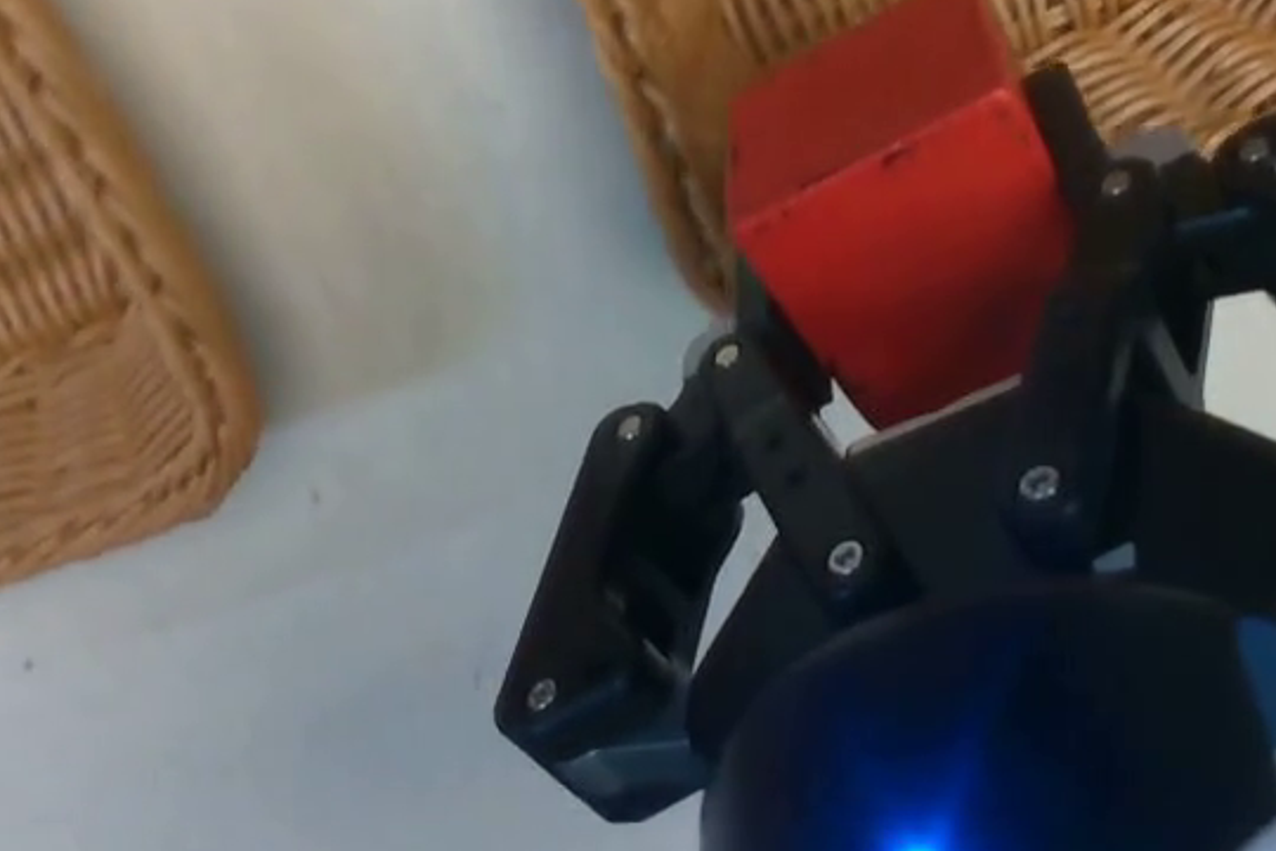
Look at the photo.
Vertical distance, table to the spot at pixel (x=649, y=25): 0.06m
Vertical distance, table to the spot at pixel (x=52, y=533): 0.06m
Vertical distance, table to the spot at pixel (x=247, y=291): 0.00m
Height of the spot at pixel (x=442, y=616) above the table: 0.00m
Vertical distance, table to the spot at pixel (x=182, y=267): 0.06m
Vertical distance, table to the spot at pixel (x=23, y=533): 0.06m
